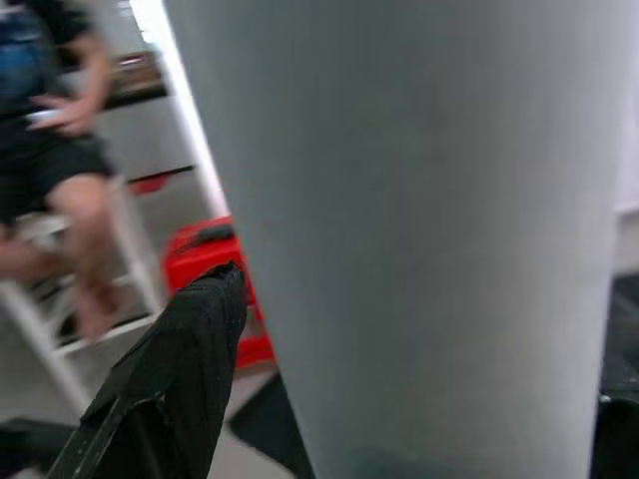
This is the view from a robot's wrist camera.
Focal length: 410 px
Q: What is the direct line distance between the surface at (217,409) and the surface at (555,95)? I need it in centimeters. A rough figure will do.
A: 7 cm.
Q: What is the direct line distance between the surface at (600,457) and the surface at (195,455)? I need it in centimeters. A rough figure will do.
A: 7 cm.
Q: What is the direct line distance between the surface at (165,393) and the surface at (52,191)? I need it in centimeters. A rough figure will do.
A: 104 cm.
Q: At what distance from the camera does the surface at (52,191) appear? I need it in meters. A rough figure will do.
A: 0.91 m.
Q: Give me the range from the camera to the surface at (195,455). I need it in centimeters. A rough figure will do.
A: 7 cm.
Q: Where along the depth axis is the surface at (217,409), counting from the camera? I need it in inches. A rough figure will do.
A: 3 in.
